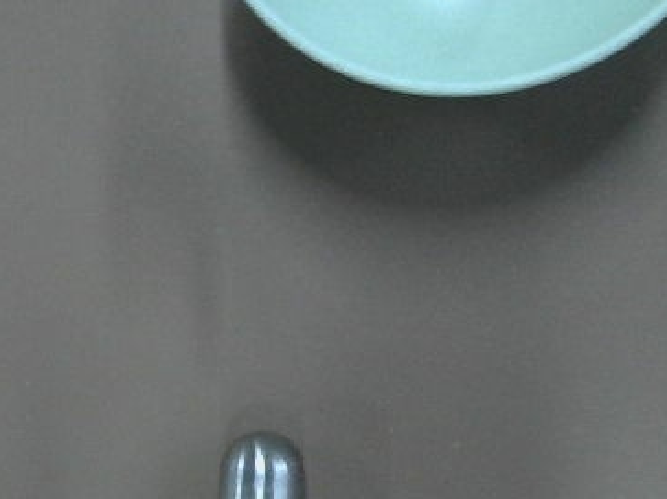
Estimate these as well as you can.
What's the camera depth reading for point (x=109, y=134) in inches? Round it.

11 inches

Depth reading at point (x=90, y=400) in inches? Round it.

11 inches

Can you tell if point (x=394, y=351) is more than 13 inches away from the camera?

Nope

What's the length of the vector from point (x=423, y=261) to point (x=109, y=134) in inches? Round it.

4 inches

